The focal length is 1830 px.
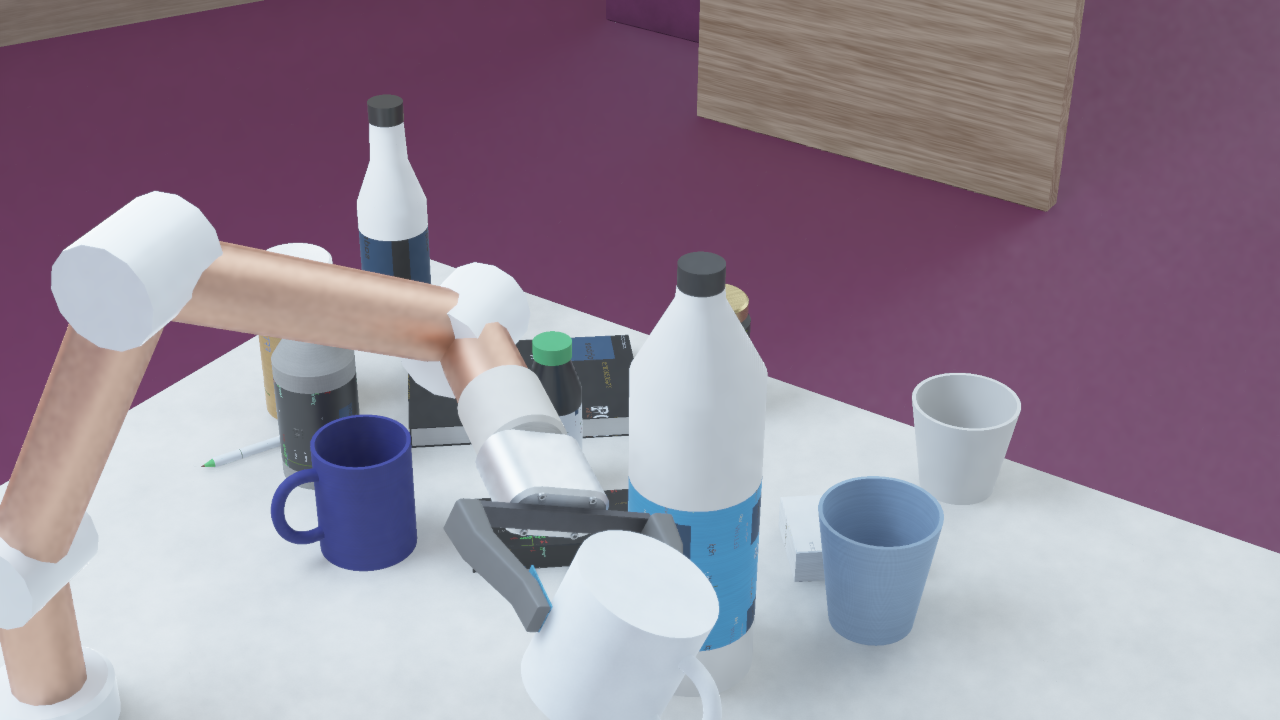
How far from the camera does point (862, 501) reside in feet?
4.307

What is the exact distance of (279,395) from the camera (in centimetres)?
141.9

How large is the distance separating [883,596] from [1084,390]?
1597 mm

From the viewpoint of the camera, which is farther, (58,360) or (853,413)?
(853,413)

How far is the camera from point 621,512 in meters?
1.078

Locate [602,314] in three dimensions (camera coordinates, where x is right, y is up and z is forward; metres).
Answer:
(-0.061, 0.074, 2.958)

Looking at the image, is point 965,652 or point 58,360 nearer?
point 58,360

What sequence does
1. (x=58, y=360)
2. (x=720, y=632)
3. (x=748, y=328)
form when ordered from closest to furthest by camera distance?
(x=58, y=360) → (x=720, y=632) → (x=748, y=328)

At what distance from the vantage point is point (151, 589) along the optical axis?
1341 mm

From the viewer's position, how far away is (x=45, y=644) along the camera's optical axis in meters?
1.158

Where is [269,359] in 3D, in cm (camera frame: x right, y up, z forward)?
(-30.3, 0.0, 149.8)

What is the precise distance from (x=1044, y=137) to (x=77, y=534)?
7.837ft

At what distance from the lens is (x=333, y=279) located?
1.076 m

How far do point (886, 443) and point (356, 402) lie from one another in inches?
17.14

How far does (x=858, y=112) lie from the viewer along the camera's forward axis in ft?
11.229

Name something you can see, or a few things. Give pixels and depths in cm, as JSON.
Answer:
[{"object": "mug", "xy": [357, 497], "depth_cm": 132.7}]

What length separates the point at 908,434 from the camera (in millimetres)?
1528

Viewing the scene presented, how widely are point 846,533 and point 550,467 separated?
1.080ft
